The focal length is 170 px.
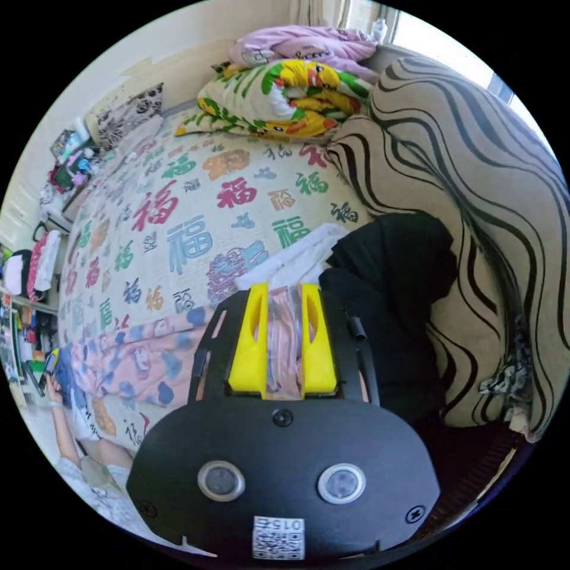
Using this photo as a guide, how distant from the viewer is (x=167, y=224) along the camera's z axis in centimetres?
34.8

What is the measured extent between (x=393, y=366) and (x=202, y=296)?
355 mm

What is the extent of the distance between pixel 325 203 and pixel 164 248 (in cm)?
40.6

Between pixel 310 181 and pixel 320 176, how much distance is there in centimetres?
4.0

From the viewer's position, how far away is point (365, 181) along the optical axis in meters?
0.325

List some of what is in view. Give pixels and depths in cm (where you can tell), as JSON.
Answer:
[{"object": "white garment", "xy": [297, 255], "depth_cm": 29.3}, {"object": "pants", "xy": [136, 362]}, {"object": "striped cushion", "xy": [474, 208]}]

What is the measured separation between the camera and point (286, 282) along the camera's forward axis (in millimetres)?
261

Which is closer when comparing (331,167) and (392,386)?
(392,386)

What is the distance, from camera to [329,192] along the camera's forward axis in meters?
0.378

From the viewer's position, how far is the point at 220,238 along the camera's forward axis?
13.31 inches

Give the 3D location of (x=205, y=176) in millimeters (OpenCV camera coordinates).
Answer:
(-238, -333, 391)

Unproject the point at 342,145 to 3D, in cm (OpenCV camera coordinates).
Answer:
(15.5, -38.9, 33.5)

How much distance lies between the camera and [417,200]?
0.231 metres

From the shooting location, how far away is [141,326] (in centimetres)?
28.9

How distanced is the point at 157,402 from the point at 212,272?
1.062 feet

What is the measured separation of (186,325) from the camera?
293 millimetres

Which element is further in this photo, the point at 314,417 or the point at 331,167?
the point at 331,167

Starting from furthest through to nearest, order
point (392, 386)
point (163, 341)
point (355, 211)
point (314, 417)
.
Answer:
point (355, 211)
point (163, 341)
point (392, 386)
point (314, 417)
